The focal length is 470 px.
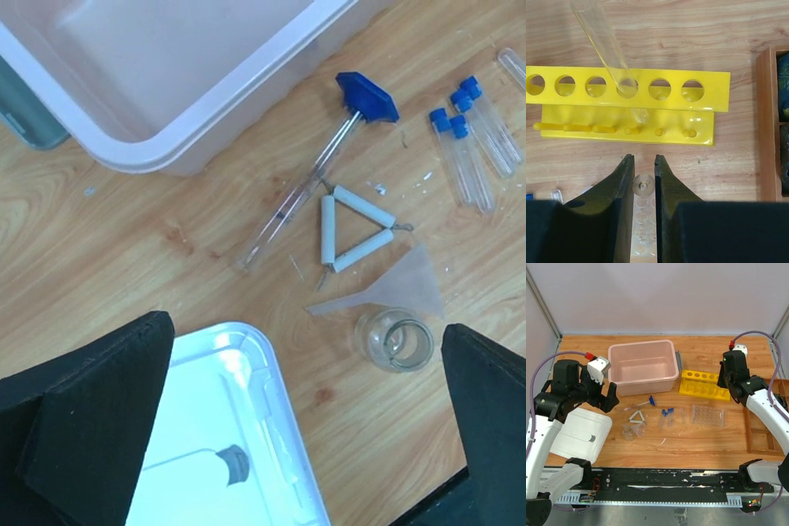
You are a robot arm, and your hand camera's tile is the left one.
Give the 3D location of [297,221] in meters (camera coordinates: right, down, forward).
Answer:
(0.029, -0.033, 0.382)

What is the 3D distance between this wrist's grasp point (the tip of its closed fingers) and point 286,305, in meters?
0.231

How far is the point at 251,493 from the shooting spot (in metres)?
0.368

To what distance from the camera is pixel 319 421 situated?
0.373m

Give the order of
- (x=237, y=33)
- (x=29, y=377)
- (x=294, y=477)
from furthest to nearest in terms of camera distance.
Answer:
(x=237, y=33) → (x=294, y=477) → (x=29, y=377)

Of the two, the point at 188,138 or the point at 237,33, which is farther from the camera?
the point at 237,33

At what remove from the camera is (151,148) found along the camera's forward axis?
240 mm

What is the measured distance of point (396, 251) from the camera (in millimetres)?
379

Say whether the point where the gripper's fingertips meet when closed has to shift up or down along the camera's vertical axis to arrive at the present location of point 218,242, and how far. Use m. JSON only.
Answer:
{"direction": "up", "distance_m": 0.036}

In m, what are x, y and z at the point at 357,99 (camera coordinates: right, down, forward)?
(0.071, -0.122, 0.348)

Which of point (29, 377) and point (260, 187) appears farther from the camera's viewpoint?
point (260, 187)

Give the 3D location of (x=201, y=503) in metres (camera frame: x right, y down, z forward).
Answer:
(-0.047, 0.187, 0.369)

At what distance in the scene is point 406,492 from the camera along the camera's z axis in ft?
1.206

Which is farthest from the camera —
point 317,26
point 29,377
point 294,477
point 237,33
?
point 237,33

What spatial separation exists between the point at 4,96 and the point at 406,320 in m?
0.259

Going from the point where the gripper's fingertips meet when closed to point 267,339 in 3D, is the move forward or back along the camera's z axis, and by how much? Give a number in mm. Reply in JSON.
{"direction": "forward", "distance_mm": 216}

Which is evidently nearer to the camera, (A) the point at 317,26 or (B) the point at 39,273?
(A) the point at 317,26

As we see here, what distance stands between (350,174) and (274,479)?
9.80 inches

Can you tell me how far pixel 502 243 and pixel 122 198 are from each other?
31.2 centimetres

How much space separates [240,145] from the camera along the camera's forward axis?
387 millimetres

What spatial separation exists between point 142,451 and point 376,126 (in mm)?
328

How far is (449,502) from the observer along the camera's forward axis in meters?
0.365

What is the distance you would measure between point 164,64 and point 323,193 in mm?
163

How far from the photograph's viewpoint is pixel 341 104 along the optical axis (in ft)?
1.267

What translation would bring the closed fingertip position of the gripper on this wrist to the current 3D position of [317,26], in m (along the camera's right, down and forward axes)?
(0.015, -0.142, 0.093)

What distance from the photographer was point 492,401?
10.3 centimetres

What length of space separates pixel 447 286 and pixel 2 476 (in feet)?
1.174
